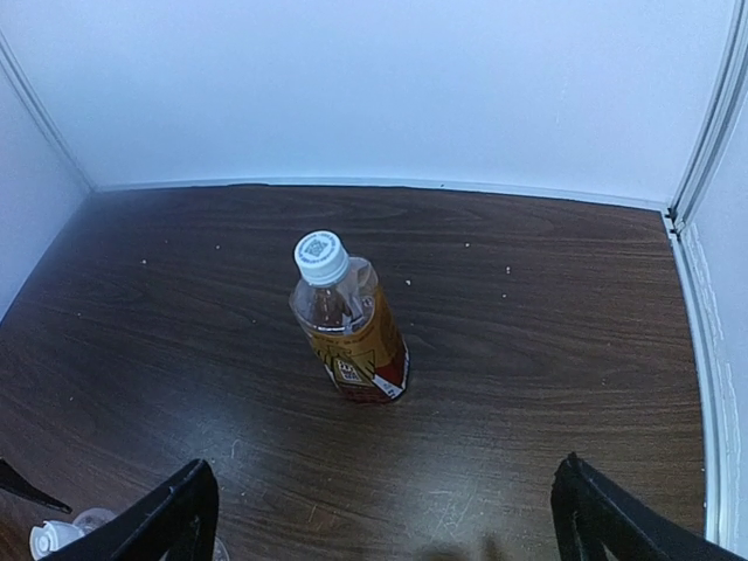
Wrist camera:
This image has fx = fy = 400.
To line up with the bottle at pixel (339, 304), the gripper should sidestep left.
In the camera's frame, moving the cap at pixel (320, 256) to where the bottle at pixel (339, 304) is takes 0.9 centimetres right, 2.9 centimetres down and 1.9 centimetres forward.
